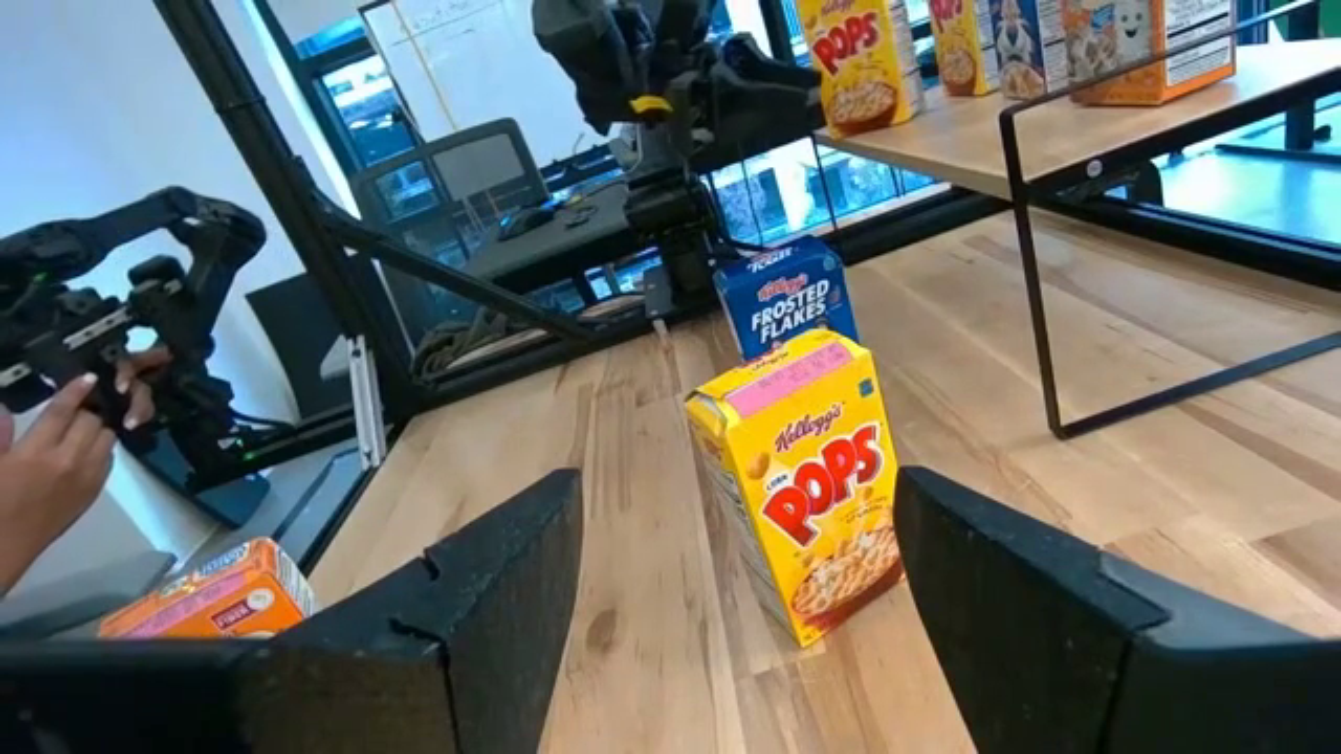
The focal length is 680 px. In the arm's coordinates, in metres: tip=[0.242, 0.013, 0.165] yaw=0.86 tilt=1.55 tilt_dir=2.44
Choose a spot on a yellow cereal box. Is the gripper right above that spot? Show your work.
Yellow cereal box: pixel (788, 428)
Going straight down, the gripper lands: below the image
Offset right in the image ≈ 0.010 m
Offset up in the image ≈ 0.150 m
Image right, in the arm's axes = (cos(yaw), sin(yaw)) = (cos(0.86), sin(0.86)) = (0.652, 0.758)
Image up, in the arm's axes = (-sin(yaw), cos(yaw)) = (-0.758, 0.652)
Move = offset right · image right + offset up · image up = 0.010 · (0.652, 0.758) + 0.150 · (-0.758, 0.652) = (-0.107, 0.105) m
New position = tip + move = (0.242, 0.013) + (-0.107, 0.105) = (0.135, 0.118) m
Length of the move = √((-0.107)² + 0.105²) = 0.150 m
Lined up (within 0.02 m)? 0.150 ≥ 0.02, so no
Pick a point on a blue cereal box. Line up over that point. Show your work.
Blue cereal box: pixel (780, 290)
Going straight down, the gripper lands: below the image
Offset right in the image ≈ 0.031 m
Offset up in the image ≈ 0.312 m
Image right, in the arm's axes = (cos(yaw), sin(yaw)) = (cos(0.86), sin(0.86)) = (0.652, 0.758)
Image up, in the arm's axes = (-sin(yaw), cos(yaw)) = (-0.758, 0.652)
Move = offset right · image right + offset up · image up = 0.031 · (0.652, 0.758) + 0.312 · (-0.758, 0.652) = (-0.216, 0.227) m
New position = tip + move = (0.242, 0.013) + (-0.216, 0.227) = (0.026, 0.240) m
Length of the move = √((-0.216)² + 0.227²) = 0.313 m
Lined up before moving (within 0.02 m)? 0.313 ≥ 0.02, so no
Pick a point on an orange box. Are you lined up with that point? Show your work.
Orange box: pixel (244, 597)
Going straight down, the gripper lands: below the image
Offset right in the image ≈ -0.224 m
Offset up in the image ≈ 0.129 m
Image right, in the arm's axes = (cos(yaw), sin(yaw)) = (cos(0.86), sin(0.86)) = (0.652, 0.758)
Image up, in the arm's axes = (-sin(yaw), cos(yaw)) = (-0.758, 0.652)
Move = offset right · image right + offset up · image up = -0.224 · (0.652, 0.758) + 0.129 · (-0.758, 0.652) = (-0.244, -0.086) m
New position = tip + move = (0.242, 0.013) + (-0.244, -0.086) = (-0.002, -0.073) m
Length of the move = √((-0.244)² + (-0.086)²) = 0.259 m
Lined up (within 0.02 m)? 0.259 ≥ 0.02, so no
